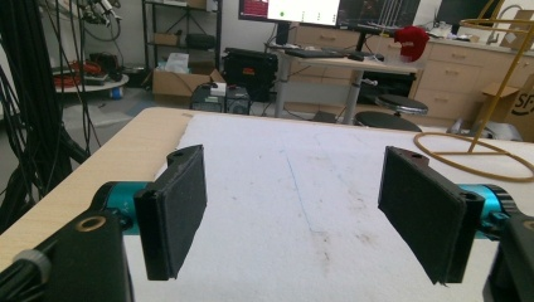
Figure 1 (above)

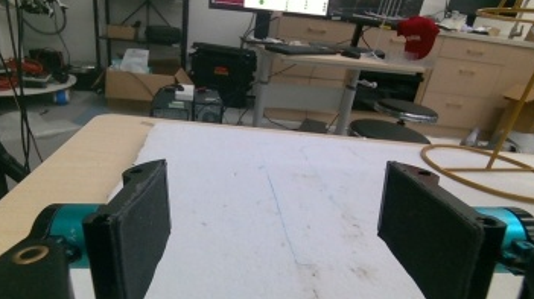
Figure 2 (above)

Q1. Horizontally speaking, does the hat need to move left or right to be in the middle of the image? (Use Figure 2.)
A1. Left.

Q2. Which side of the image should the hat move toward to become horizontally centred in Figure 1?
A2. Left.

